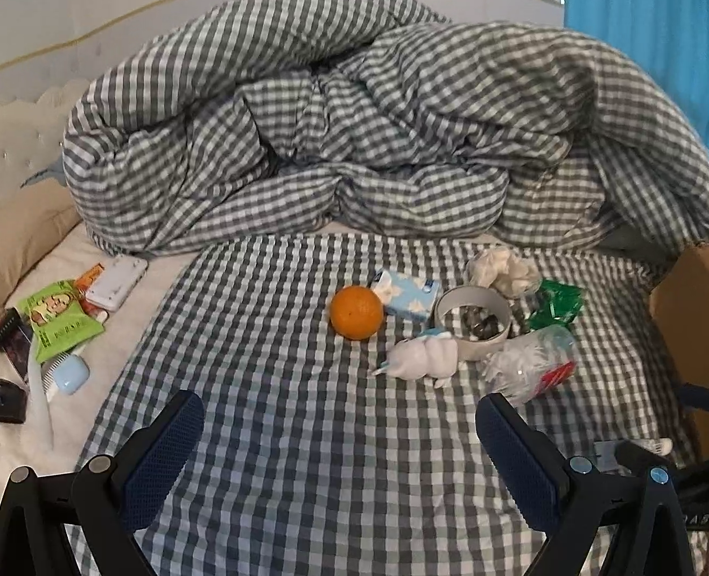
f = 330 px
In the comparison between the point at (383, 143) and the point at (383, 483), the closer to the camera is the point at (383, 483).
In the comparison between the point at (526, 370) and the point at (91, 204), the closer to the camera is the point at (526, 370).
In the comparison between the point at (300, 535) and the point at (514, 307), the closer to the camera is the point at (300, 535).
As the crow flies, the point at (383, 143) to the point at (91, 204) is 39.9 centimeters.
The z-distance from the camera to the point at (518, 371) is 26.1 centimeters.
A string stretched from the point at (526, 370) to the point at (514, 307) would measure 13.7 centimeters.
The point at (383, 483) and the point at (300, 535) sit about 7.7 centimeters from each other.
